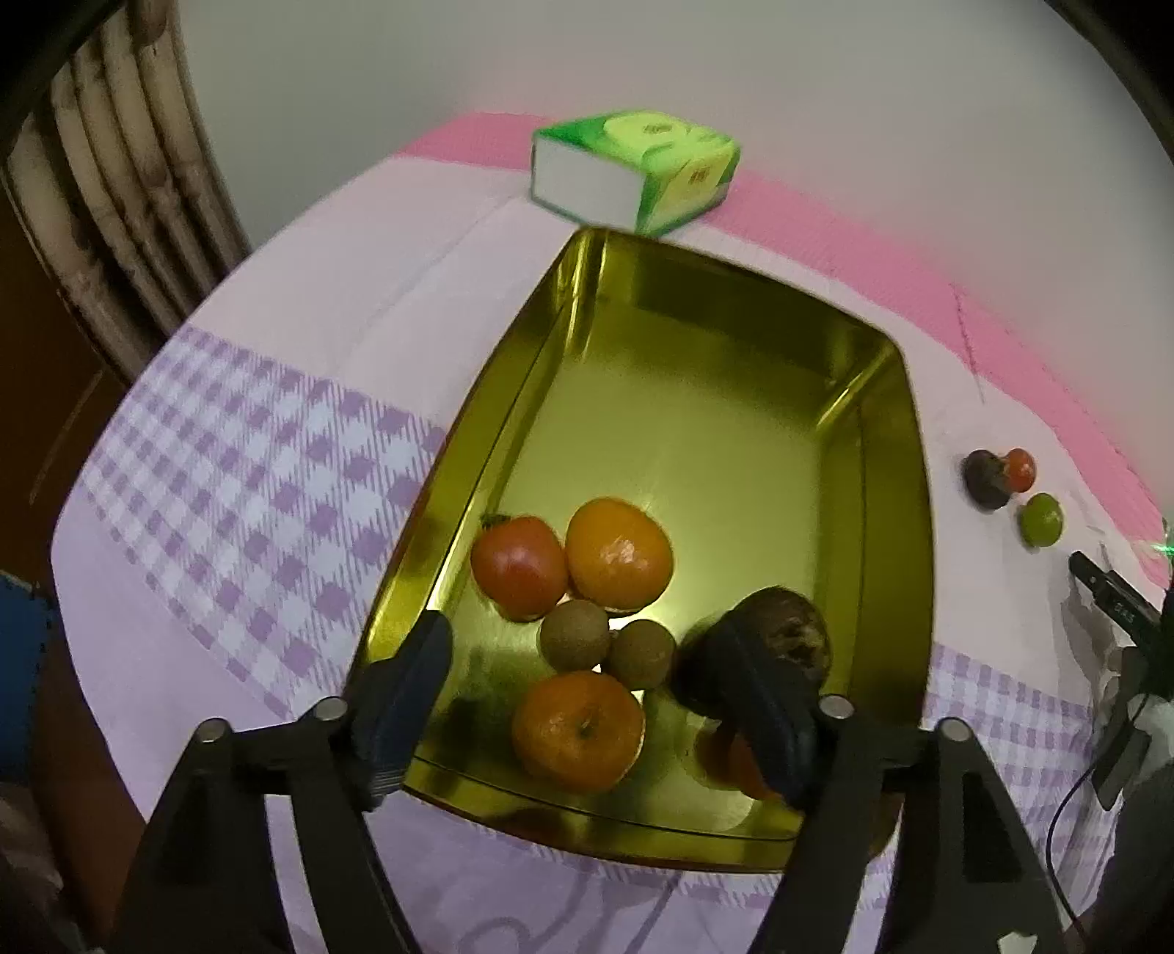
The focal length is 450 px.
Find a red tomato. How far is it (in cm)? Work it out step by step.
Location: (519, 564)
Endpoints: (498, 524), (543, 614)
Size in the image = sqrt((543 - 498)^2 + (614 - 524)^2) = 101 px
Actual size ≈ 3.4 cm
Distance = focal length * actual size / size in the image = 450 * 3.4 / 101 = 15.1 cm
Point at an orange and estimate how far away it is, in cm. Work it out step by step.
Location: (617, 551)
Endpoints: (568, 529), (667, 583)
Size in the image = sqrt((667 - 568)^2 + (583 - 529)^2) = 113 px
Actual size ≈ 3.8 cm
Distance = focal length * actual size / size in the image = 450 * 3.8 / 113 = 15.1 cm
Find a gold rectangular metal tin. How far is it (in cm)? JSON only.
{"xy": [687, 385], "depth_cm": 21.3}
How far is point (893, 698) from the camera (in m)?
0.127
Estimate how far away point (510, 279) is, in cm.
23.8
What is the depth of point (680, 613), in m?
0.168
